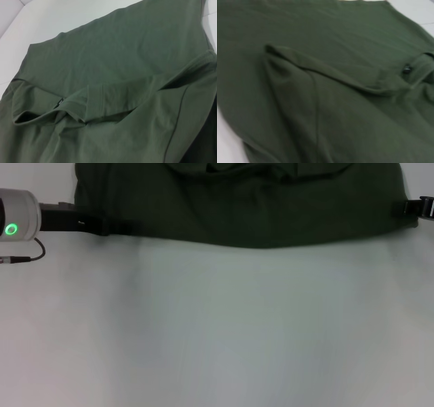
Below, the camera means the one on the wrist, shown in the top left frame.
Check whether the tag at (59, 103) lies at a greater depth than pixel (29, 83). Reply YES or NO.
NO
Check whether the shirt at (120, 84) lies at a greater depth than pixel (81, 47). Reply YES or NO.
NO
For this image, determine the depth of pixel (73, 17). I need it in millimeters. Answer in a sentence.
From the lens, pixel (73, 17) is about 666 millimeters away.
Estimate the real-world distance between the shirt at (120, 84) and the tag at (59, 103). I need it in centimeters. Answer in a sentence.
A straight line from the shirt at (120, 84) to the tag at (59, 103) would be 13.7 centimeters long.
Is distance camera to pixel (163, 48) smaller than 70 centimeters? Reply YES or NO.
YES
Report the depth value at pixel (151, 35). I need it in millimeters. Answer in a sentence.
From the lens, pixel (151, 35) is about 390 millimeters away.
